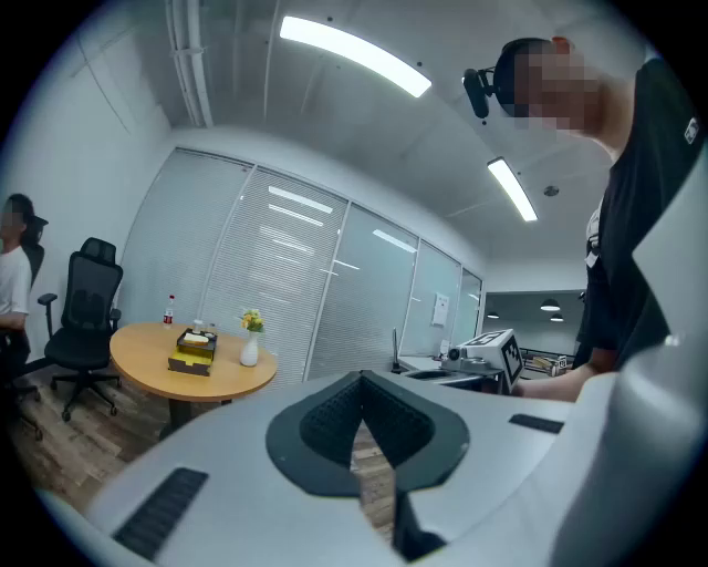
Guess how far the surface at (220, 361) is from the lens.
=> about 2.3 feet
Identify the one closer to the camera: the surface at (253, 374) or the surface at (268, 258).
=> the surface at (253, 374)
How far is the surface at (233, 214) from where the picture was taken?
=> about 4.3 feet
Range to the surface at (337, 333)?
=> about 5.5 feet
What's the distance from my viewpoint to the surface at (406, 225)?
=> about 6.9 feet
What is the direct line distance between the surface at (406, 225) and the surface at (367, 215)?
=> about 1.9 feet
